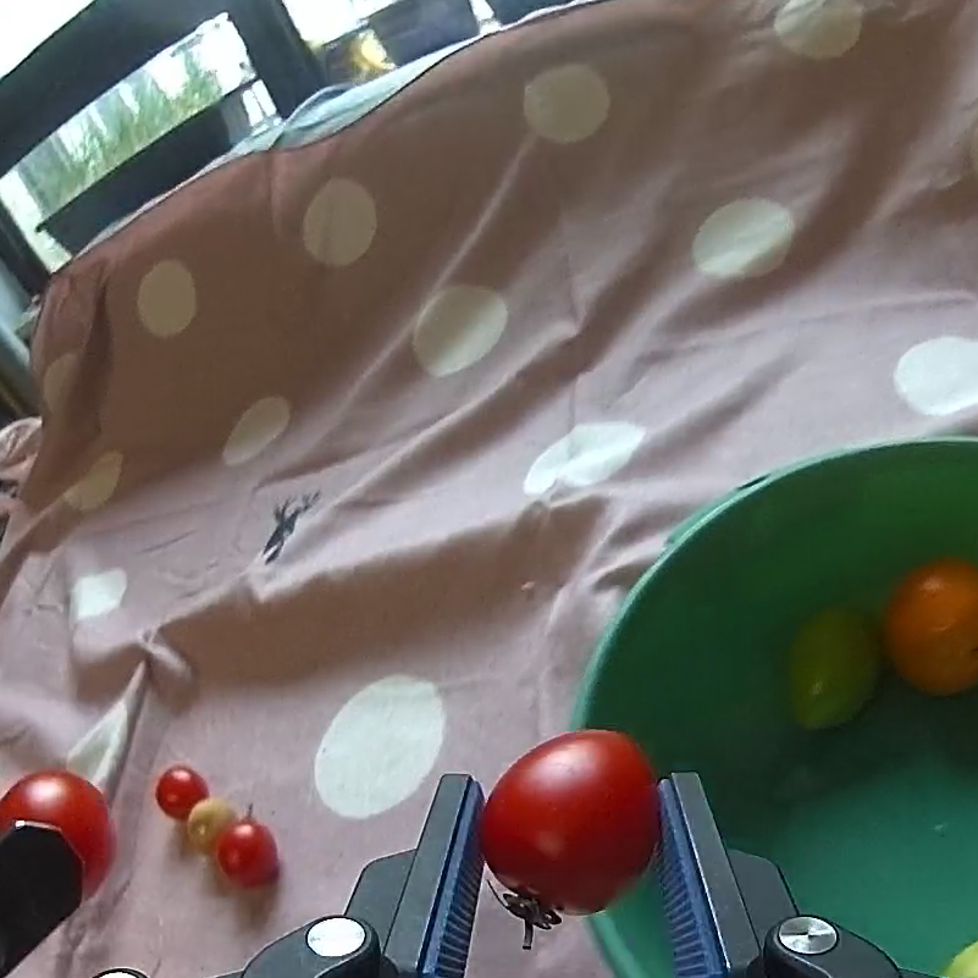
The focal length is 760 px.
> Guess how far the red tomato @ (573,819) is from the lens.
The red tomato @ (573,819) sits about 4.3 in away.
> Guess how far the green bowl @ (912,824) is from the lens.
The green bowl @ (912,824) sits about 8.7 in away.
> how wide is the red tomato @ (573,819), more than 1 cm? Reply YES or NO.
YES
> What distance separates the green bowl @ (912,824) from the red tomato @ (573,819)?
Somewhere around 6.4 in.
